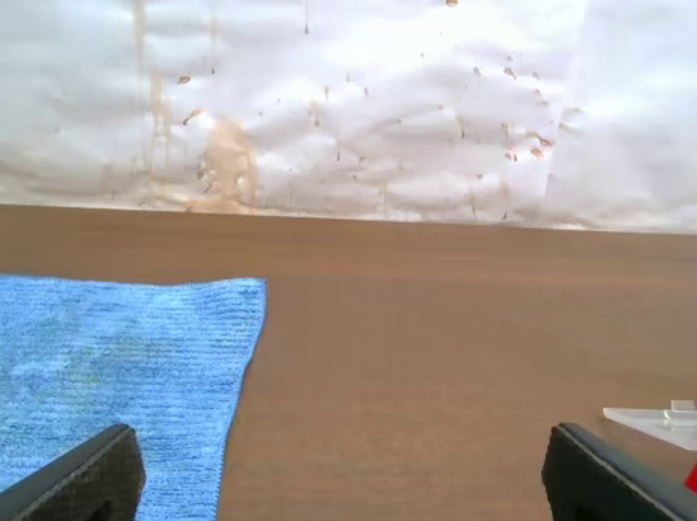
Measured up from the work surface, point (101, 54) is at 7.0 in.
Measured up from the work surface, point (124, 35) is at 7.8 in.
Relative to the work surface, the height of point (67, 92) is 5.3 in.
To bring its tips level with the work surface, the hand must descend 6.7 in.
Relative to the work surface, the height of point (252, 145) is 3.3 in.
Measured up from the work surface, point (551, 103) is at 5.9 in.
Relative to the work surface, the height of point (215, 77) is 6.2 in.
